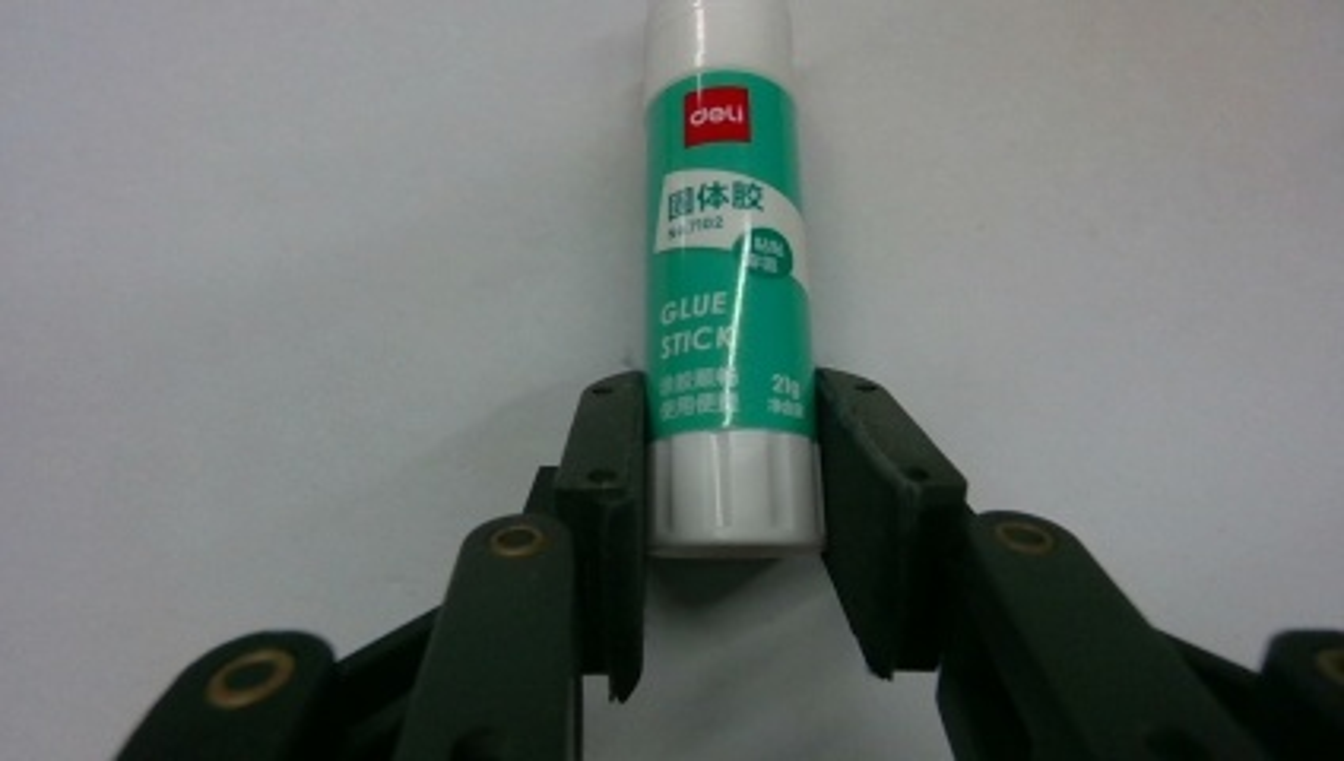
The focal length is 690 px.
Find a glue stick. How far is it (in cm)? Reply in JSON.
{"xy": [733, 496], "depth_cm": 7.7}
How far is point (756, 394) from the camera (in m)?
0.081
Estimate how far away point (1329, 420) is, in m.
0.117
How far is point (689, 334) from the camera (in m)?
0.084
